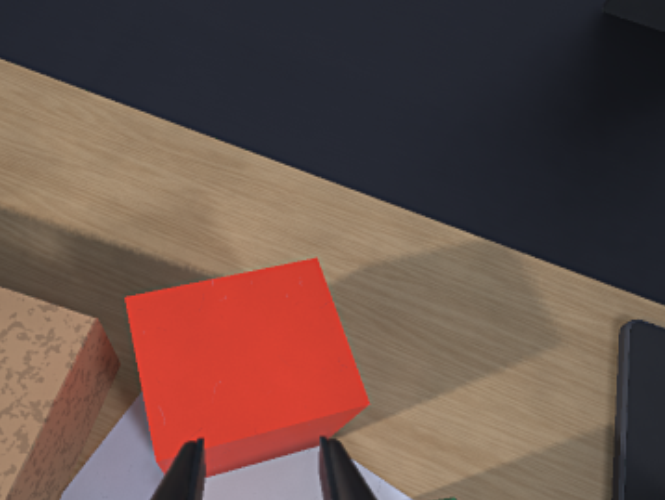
1. The block near [244, 365] or the spot at pixel [286, 179], which one's closer?
(a) the spot at pixel [286, 179] (b) the block near [244, 365]
(b) the block near [244, 365]
2. Taking depth into account, what's the distance between the spot at pixel [43, 432] and the block near [244, 365]?
(a) 3.3 inches (b) 5.6 inches
(a) 3.3 inches
3. How far is the spot at pixel [130, 138] located from the spot at pixel [288, 105]?
(a) 68.0 inches (b) 44.4 inches (c) 104.1 inches
(b) 44.4 inches
4. Which is farther out, the spot at pixel [43, 432] or the spot at pixel [299, 205]?
(a) the spot at pixel [299, 205] (b) the spot at pixel [43, 432]
(a) the spot at pixel [299, 205]
